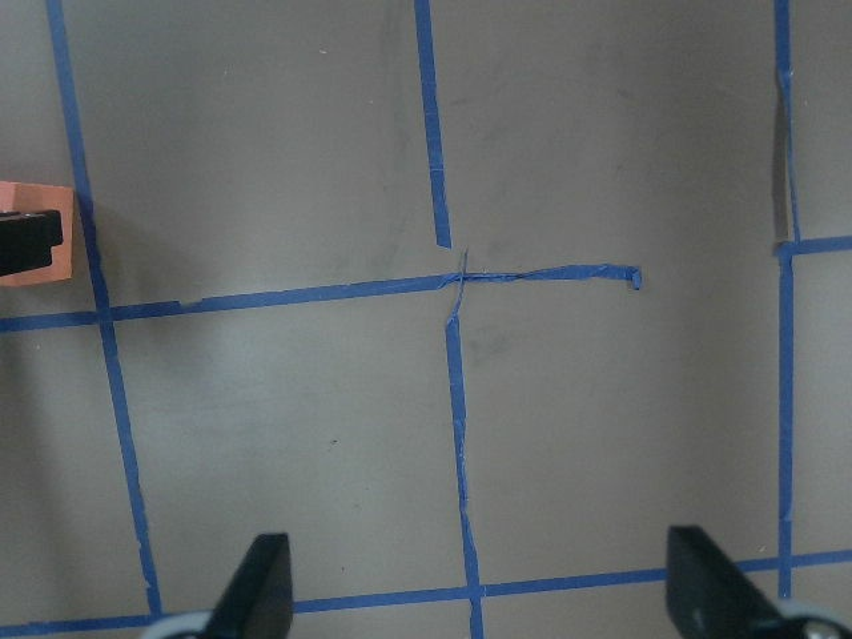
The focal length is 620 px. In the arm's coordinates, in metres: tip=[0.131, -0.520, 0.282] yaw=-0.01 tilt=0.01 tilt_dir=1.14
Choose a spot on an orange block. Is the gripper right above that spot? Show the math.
Orange block: pixel (28, 199)
Where the gripper would land: (446, 366)
Offset right in the picture ≈ -0.256 m
Offset up in the picture ≈ 0.118 m
Picture right, in the arm's axes = (cos(yaw), sin(yaw)) = (cos(-0.01), sin(-0.01)) = (1.000, -0.010)
Picture up, in the arm's axes = (-sin(yaw), cos(yaw)) = (0.010, 1.000)
Move = offset right × picture right + offset up × picture up = -0.256 × (1.000, -0.010) + 0.118 × (0.010, 1.000) = (-0.255, 0.121) m
Target = tip + move = (0.131, -0.520) + (-0.255, 0.121) = (-0.124, -0.399) m
Length of the move = √((-0.255)² + 0.121²) = 0.282 m
Lined up (within 0.02 m)? 0.282 ≥ 0.02, so no
